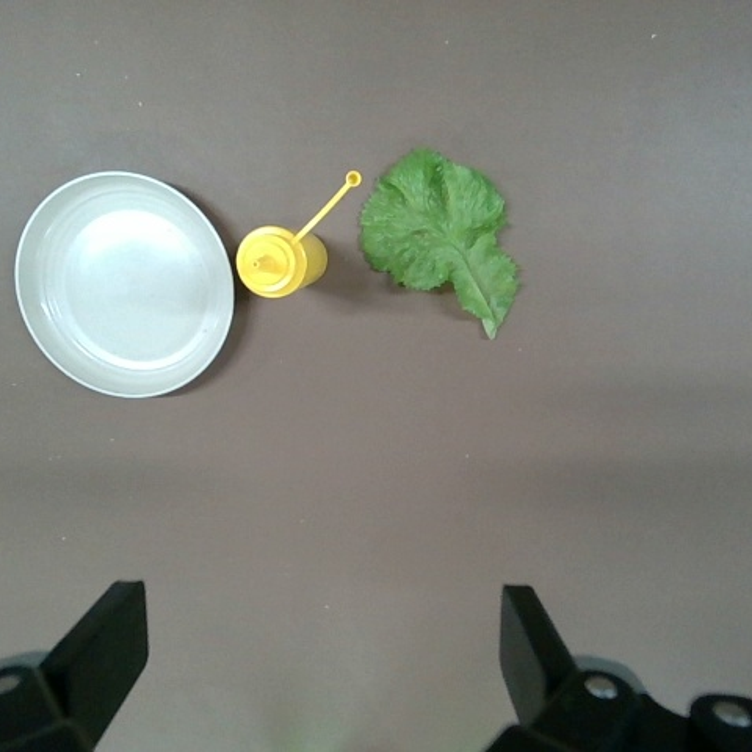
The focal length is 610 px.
**Turning the picture a quarter turn counterclockwise, is the yellow squeeze bottle near x=279, y=259 then above or below the lettuce leaf?**
below

**If this photo were flipped vertically, top to bottom, would the yellow squeeze bottle near x=279, y=259 be on the right or left side of the lettuce leaf?**
left

